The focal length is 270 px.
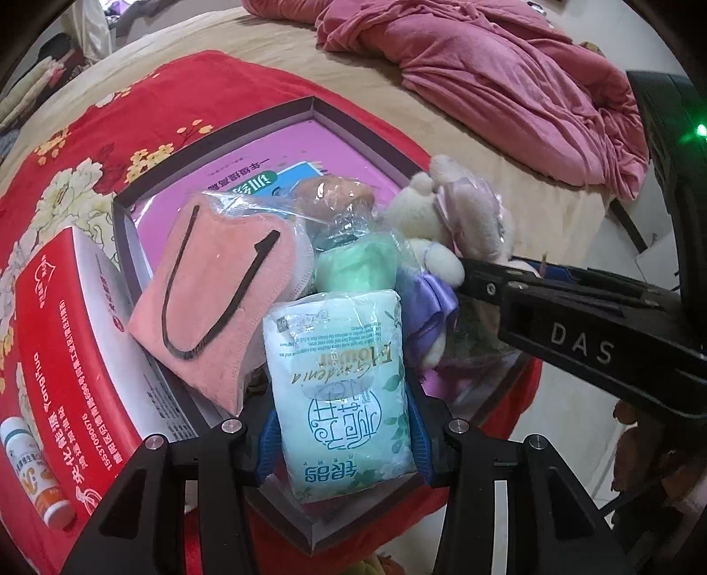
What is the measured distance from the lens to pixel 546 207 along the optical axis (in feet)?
0.870

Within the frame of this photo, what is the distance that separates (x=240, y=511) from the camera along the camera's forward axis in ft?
0.146

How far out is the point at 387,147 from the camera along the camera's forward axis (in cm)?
20.5

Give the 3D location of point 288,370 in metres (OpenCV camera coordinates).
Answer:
(-0.020, 0.023, 0.087)

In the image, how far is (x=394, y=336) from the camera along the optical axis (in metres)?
0.097

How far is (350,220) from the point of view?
0.136 meters

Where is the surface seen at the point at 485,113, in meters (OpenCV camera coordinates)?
(0.173, -0.240, 0.251)

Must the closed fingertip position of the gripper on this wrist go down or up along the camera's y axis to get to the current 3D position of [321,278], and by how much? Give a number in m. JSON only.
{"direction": "up", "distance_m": 0.045}

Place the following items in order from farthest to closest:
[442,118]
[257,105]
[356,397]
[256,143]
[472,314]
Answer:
[442,118], [257,105], [256,143], [472,314], [356,397]

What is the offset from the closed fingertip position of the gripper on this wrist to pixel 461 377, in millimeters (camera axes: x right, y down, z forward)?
(76, 16, 38)

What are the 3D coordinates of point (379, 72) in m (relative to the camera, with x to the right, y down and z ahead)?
(0.052, -0.387, 0.337)

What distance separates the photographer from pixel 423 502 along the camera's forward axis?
14.6cm

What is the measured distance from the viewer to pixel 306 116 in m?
0.240

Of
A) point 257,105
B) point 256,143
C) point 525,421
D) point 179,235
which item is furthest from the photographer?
point 525,421

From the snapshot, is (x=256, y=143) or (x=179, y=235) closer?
(x=179, y=235)

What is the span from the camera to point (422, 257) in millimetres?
129

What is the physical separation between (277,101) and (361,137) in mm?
145

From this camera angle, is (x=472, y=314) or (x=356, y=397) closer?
(x=356, y=397)

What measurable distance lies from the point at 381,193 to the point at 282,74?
11.33 inches

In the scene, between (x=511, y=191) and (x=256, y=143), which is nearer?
(x=256, y=143)

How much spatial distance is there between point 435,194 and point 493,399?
0.126 meters

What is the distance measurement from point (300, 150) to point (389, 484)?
27.4 centimetres

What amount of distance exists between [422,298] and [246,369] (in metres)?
0.081

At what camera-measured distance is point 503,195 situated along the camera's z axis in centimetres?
25.3

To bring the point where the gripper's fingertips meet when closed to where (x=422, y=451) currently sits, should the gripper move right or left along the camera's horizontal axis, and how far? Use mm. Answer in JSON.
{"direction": "right", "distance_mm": 23}

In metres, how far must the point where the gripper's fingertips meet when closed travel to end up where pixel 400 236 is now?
0.075

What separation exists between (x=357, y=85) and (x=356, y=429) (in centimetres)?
42.6
